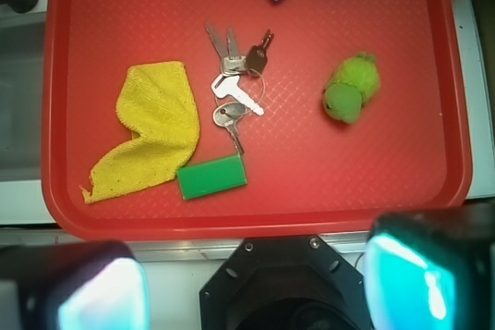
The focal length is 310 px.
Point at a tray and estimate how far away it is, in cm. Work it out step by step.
Position in the image: (255, 222)
Edges: (43, 92), (461, 76)
Size in pixels = sqrt((461 - 43)^2 + (92 - 76)^2) = 418 px
Physical size: about 44.4 cm
Depth = focal length * physical size / size in pixels = 310 * 44.4 / 418 = 32.9 cm
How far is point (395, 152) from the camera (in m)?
0.32
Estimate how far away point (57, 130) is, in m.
0.31
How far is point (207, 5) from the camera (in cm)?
33.1
